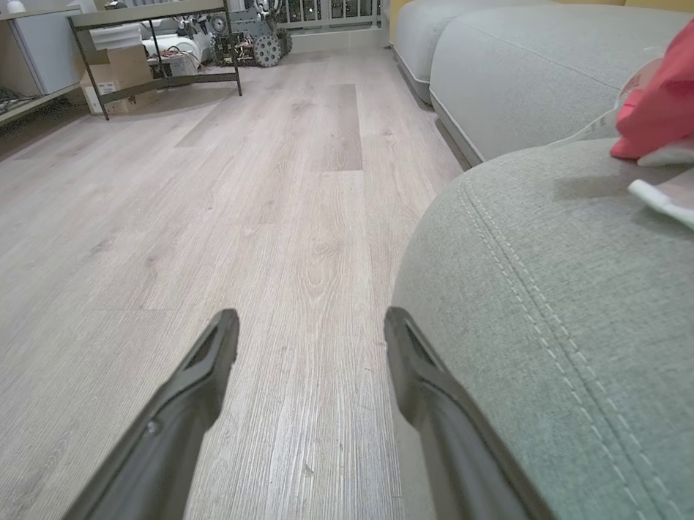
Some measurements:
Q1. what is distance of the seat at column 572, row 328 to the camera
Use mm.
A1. 168 mm.

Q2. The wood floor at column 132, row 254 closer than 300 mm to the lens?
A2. no

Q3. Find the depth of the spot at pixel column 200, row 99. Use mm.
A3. The spot at pixel column 200, row 99 sits about 2022 mm away.

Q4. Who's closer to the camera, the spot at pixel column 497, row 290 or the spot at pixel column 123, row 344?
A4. The spot at pixel column 497, row 290, it seems.

